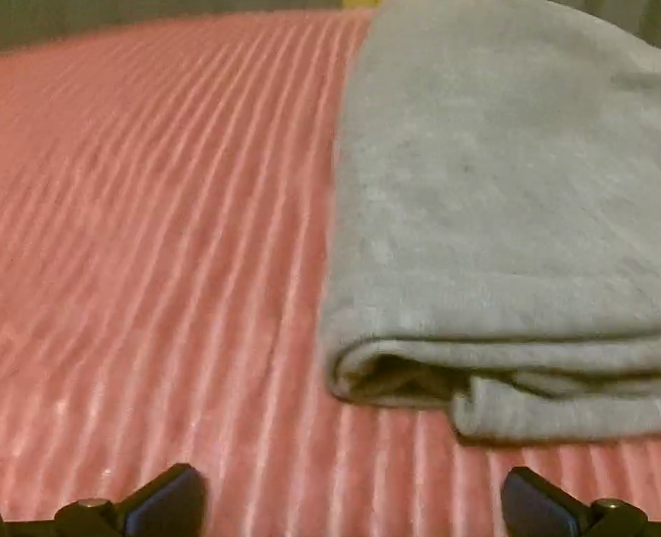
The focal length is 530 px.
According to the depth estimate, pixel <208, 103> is 308 mm from the camera.
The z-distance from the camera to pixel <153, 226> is 226 mm.
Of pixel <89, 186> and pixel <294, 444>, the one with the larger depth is pixel <89, 186>.
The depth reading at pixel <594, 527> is 79 mm.
